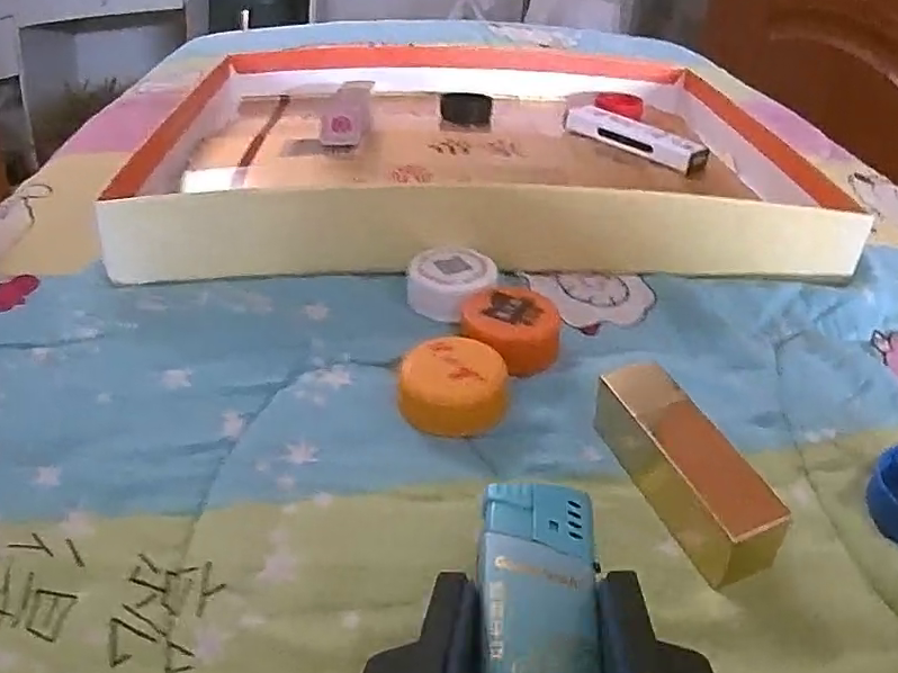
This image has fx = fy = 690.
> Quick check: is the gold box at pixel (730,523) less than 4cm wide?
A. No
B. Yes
B
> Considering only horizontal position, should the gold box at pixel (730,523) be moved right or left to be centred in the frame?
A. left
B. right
A
